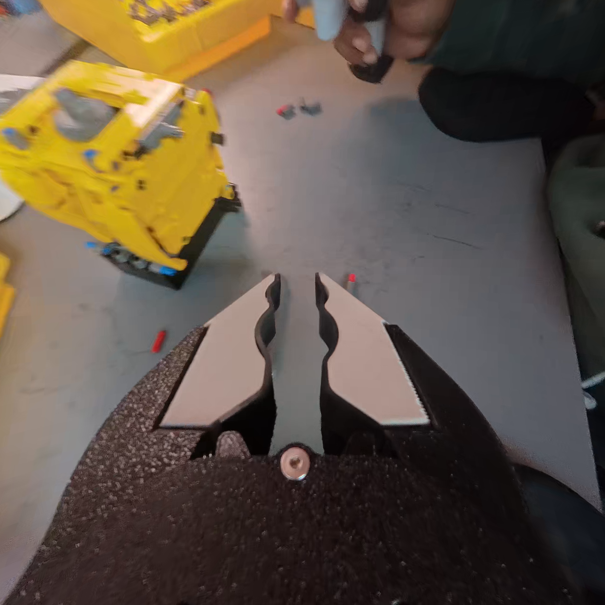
For this image, determine the depth of the red-tipped pin at (351, 281). Measure in millimeters. Number only. Answer: 205
For this image, determine the depth of the surface at (462, 37). Measure in millimeters. Number only. Answer: 240
For this image, determine the depth of the surface at (18, 316). Measure in millimeters. Number only. Answer: 198
For this image, determine the depth of the surface at (508, 216). Measure in millimeters. Number only. Answer: 236
For this image, determine the depth of the surface at (438, 355). Measure in millimeters. Number only. Answer: 186
